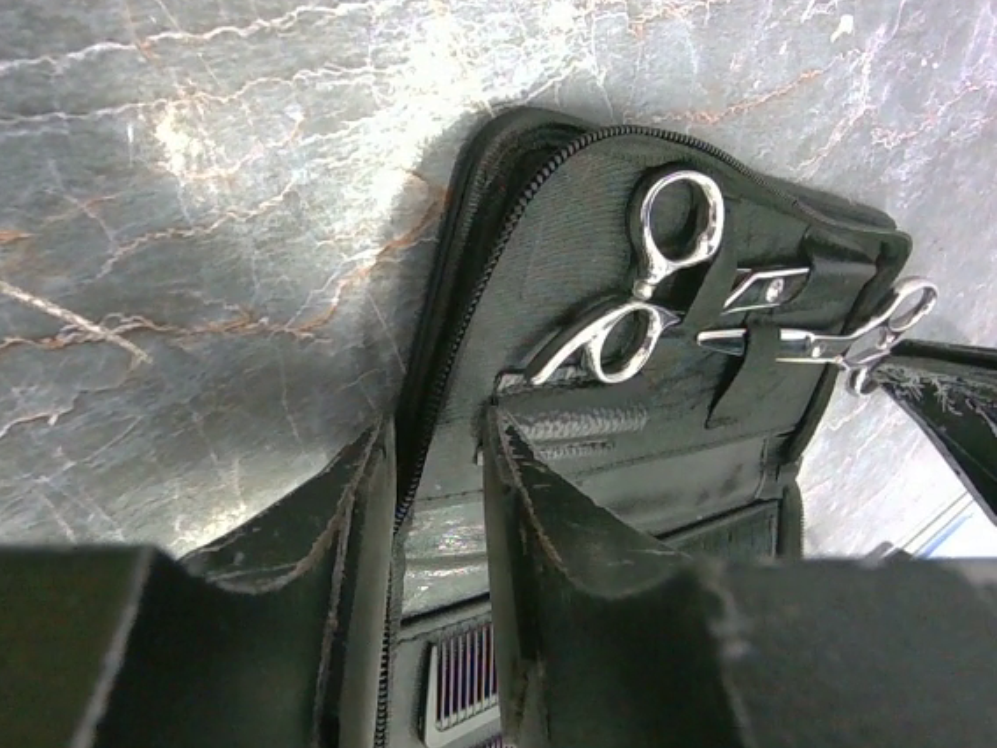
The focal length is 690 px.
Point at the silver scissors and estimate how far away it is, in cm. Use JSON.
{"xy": [655, 267], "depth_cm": 17.2}
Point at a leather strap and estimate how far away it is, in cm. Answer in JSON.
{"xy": [945, 383], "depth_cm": 27.2}
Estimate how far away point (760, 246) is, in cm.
20.6
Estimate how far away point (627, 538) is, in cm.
8.2
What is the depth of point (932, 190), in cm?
29.1
